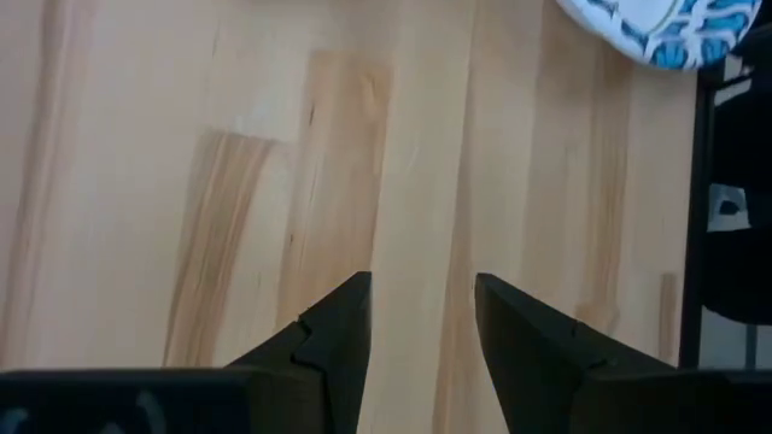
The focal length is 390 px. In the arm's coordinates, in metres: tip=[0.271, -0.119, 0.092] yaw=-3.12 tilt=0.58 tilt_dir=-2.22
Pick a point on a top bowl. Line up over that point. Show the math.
Top bowl: pixel (671, 42)
Where the gripper would land: (343, 276)
Error right in the image ≈ 0.173 m
Error up in the image ≈ 0.127 m
Image right, in the arm's axes = (cos(yaw), sin(yaw)) = (cos(-3.12), sin(-3.12)) = (-1.000, -0.022)
Image up, in the arm's axes = (-sin(yaw), cos(yaw)) = (0.022, -1.000)
Move = error right × image right + error up × image up = 0.173 × (-1.000, -0.022) + 0.127 × (0.022, -1.000) = (-0.170, -0.131) m
New position = tip + move = (0.271, -0.119) + (-0.170, -0.131) = (0.101, -0.250) m
Length of the move = √((-0.170)² + (-0.131)²) = 0.215 m
Lined up already (within 0.02 m)? 0.215 ≥ 0.02, so no
